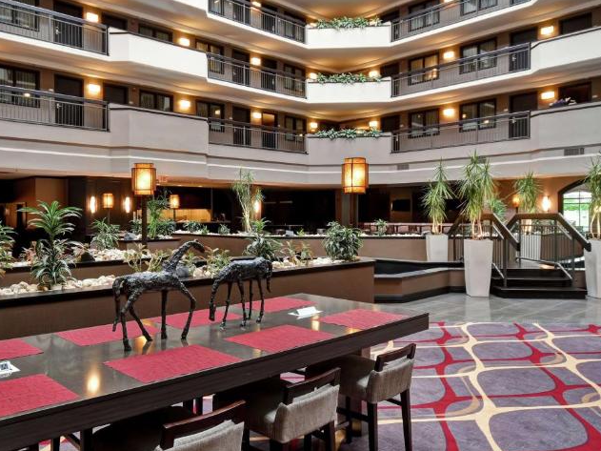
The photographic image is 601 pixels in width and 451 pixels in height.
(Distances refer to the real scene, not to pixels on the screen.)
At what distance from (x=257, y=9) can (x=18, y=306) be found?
1806cm

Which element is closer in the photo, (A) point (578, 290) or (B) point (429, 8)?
(A) point (578, 290)

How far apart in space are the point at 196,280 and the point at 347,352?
258 centimetres

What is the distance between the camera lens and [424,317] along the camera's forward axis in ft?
11.6

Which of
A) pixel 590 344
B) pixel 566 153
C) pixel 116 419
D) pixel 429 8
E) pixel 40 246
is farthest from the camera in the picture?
pixel 429 8

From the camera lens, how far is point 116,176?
14.7 meters

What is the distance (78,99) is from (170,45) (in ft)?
12.2

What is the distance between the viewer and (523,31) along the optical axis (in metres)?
19.0

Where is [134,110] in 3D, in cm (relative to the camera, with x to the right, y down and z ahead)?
(-477, -330, 1421)

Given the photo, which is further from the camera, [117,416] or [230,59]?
[230,59]

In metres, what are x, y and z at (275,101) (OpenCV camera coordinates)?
(-1.04, -4.80, 20.03)

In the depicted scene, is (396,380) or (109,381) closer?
(109,381)

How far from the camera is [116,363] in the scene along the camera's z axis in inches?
86.4

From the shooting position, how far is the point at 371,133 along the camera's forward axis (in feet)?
67.8

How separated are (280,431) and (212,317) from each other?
1002 mm

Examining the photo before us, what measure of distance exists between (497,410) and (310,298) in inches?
70.2

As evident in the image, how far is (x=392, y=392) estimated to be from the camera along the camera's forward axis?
121 inches

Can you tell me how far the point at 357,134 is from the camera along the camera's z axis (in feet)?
67.8

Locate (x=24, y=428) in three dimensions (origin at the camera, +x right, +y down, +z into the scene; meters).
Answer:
(-0.93, 0.68, 1.58)

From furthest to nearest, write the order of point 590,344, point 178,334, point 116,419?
point 590,344 → point 178,334 → point 116,419

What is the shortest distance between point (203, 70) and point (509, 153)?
10364 mm

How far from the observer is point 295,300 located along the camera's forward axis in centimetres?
400

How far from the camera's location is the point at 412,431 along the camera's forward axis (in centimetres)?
385
